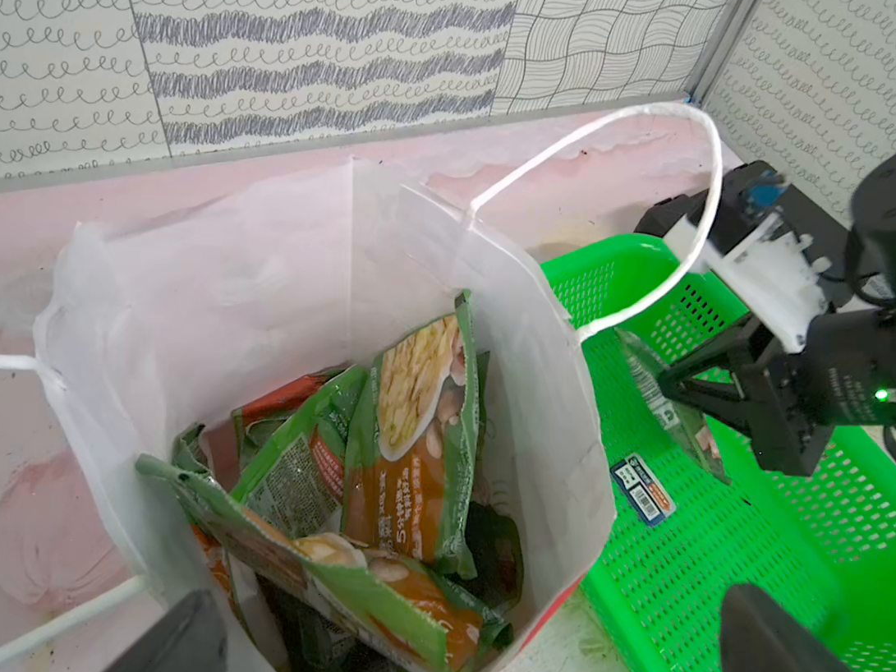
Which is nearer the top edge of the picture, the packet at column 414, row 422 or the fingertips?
The packet at column 414, row 422.
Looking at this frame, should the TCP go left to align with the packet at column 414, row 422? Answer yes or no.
Yes.
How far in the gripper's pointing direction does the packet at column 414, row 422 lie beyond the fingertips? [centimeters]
17 cm.
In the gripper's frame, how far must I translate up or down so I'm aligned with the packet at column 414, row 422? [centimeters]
Down: 9 cm.
